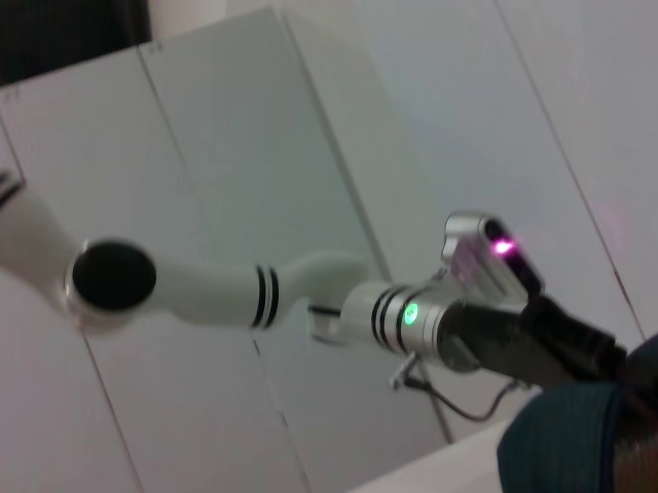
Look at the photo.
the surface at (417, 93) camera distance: 1003 mm
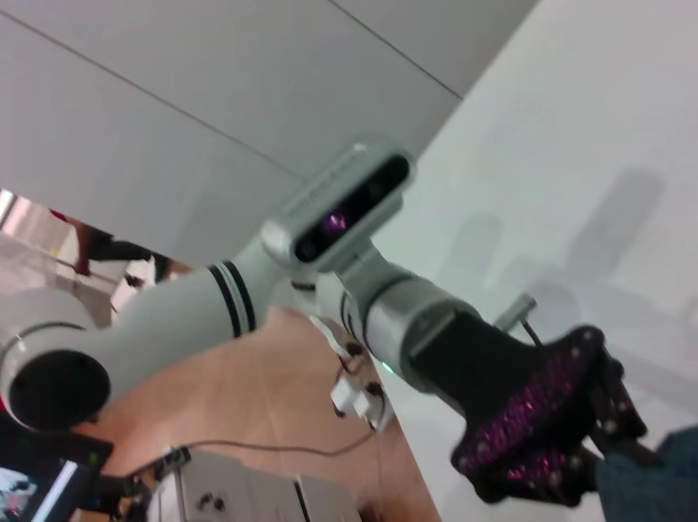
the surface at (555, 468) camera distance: 274 mm
